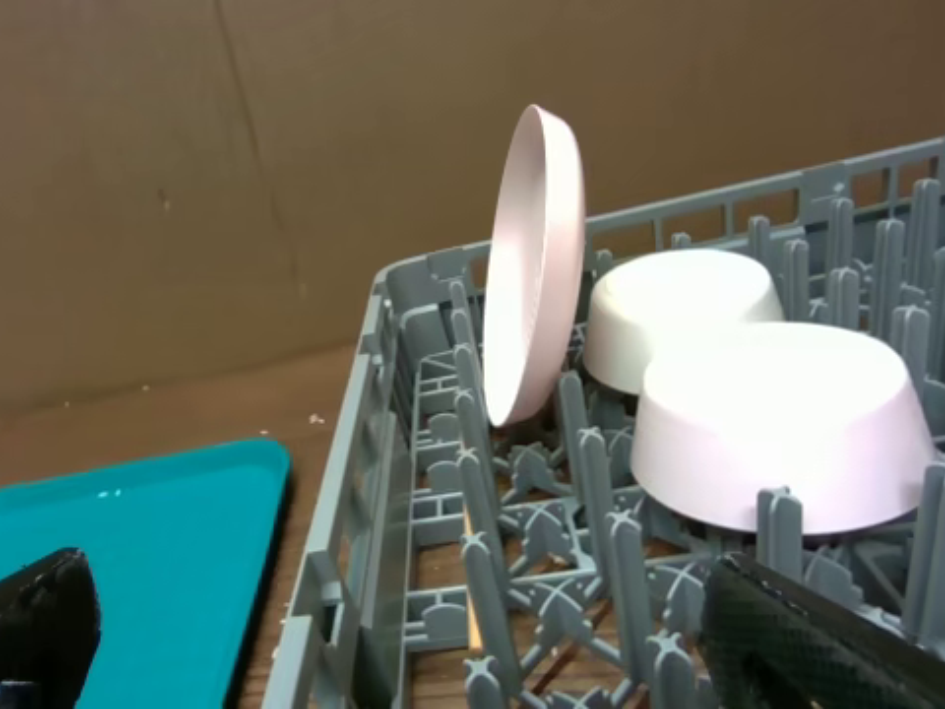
1. Which way is the grey rack seen at (882, 266) from the fingertips, left or right, and how far?
29.4 cm to the right
2. The bowl seen at (778, 404): left or right of the hand?
Right
3. I need the approach-axis distance from the fingertips to the grey rack seen at (882, 266).
Approximately 30.3 cm
